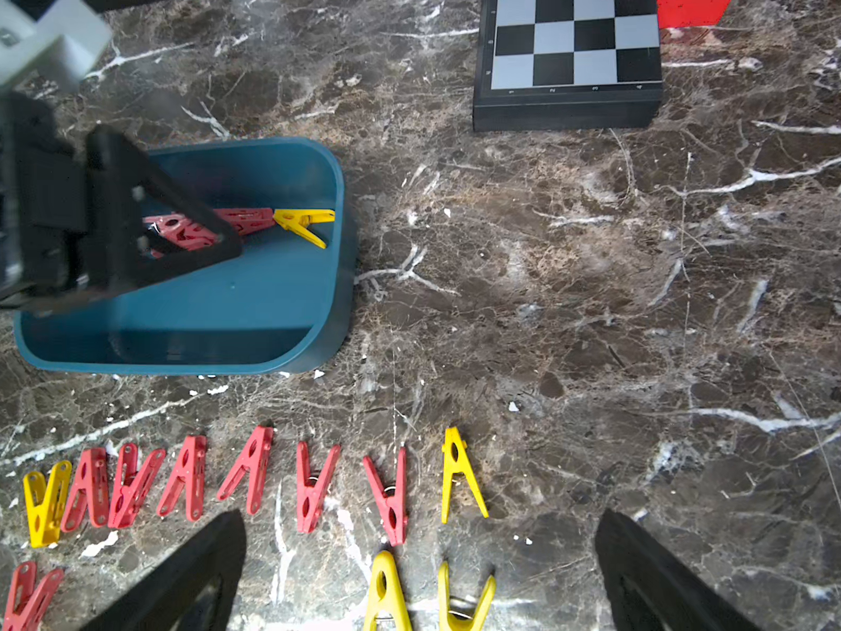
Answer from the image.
**Question:** If the image is revealed gradually from the bottom up, which of the yellow peg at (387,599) or the yellow clothespin at (43,498) appears last?
**Answer:** the yellow clothespin

**Question:** If I stand where the camera is, which way do I move my hand to go from the yellow clothespin at (43,498) to the yellow peg, left or right?
**Answer:** right

**Question:** Counting pixel columns from the left edge, does the yellow peg sit in a higher-numbered column than the yellow clothespin at (43,498)?
**Answer:** yes

